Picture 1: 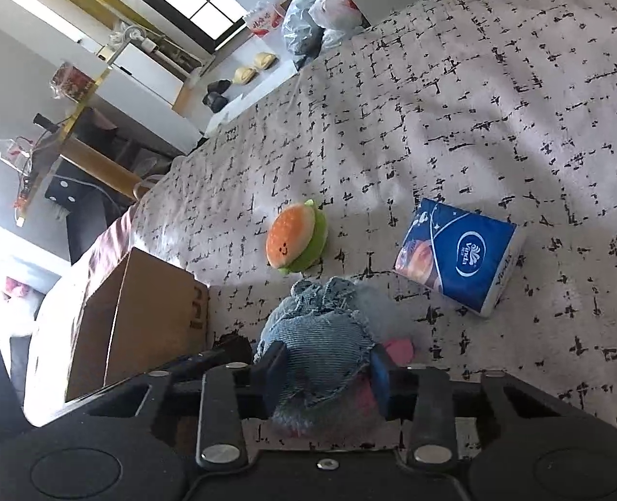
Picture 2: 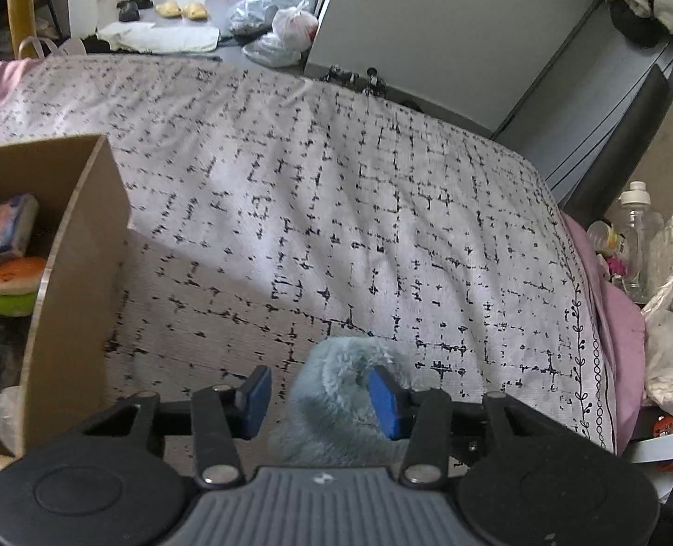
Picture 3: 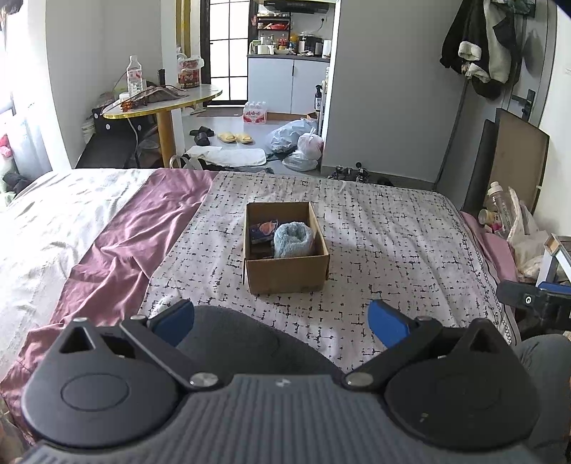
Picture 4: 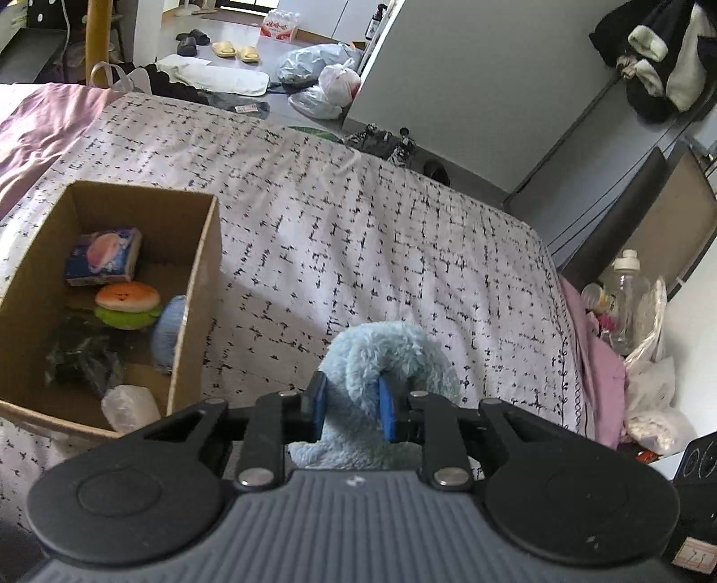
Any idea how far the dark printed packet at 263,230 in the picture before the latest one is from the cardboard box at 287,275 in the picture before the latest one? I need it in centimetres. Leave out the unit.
15.2
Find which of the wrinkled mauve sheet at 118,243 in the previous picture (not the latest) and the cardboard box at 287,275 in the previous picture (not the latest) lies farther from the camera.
wrinkled mauve sheet
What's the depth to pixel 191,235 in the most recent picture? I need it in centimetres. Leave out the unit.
26.2
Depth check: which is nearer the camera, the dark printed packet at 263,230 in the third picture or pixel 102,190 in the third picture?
dark printed packet at 263,230 in the third picture
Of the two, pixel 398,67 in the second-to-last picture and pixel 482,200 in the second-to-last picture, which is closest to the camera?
pixel 482,200 in the second-to-last picture
